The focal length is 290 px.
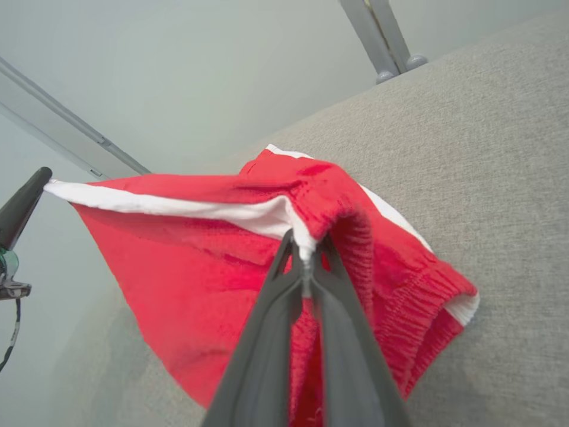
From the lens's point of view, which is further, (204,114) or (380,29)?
(204,114)

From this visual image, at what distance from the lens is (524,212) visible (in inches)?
5.74

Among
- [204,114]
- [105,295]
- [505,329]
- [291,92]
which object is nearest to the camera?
[505,329]

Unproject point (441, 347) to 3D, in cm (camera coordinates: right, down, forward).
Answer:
(7.1, 6.1, 12.8)

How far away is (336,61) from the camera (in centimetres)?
62.3

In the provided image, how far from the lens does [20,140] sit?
0.966m

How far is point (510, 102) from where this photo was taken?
193 millimetres

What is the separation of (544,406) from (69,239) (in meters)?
1.152

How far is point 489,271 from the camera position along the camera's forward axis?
0.462 ft

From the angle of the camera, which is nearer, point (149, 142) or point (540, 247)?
point (540, 247)

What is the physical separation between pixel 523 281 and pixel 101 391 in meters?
0.405

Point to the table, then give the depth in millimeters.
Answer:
[539, 178], 150 millimeters

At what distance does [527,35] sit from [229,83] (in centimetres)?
65.2

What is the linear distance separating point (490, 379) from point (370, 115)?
9.72 inches

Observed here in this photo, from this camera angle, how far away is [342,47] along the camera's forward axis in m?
0.594

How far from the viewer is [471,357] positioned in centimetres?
12.7

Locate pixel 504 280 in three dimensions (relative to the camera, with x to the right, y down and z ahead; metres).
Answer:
(0.106, 0.032, 0.135)

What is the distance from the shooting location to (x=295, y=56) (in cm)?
64.1
